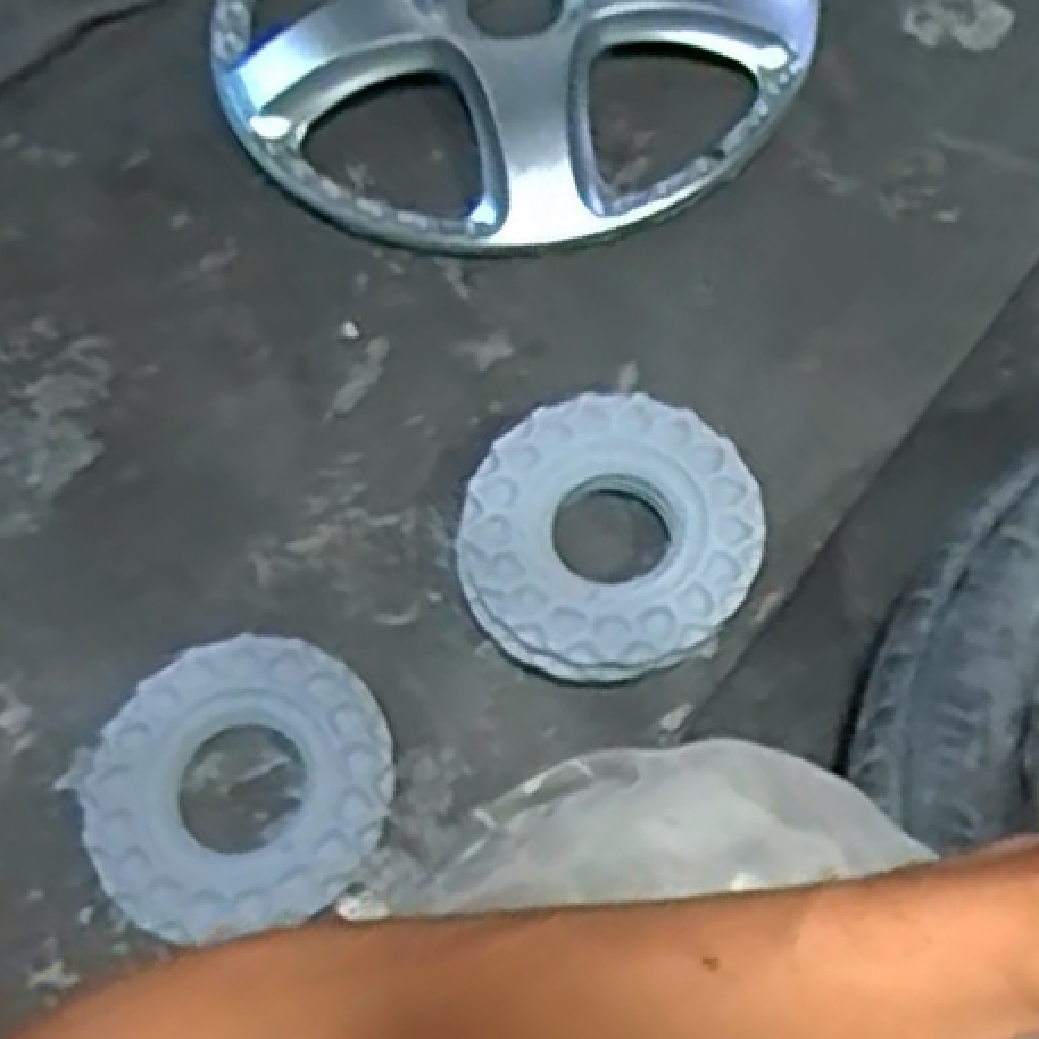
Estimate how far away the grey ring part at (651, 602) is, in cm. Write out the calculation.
Endpoints: (454, 534), (767, 534)
Real size: about 18.2 cm
Size in pixels = 767 - 454 = 313 px
Focal length: about 1520 px
Distance from the camera = focal length * real size / size in pixels = 1520 * 18.2 / 313 = 88.4 cm
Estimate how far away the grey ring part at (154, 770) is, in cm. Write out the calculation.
Endpoints: (73, 788), (394, 788)
Real size: about 17.8 cm
Size in pixels = 394 - 73 = 321 px
Distance from the camera = focal length * real size / size in pixels = 1520 * 17.8 / 321 = 84.3 cm
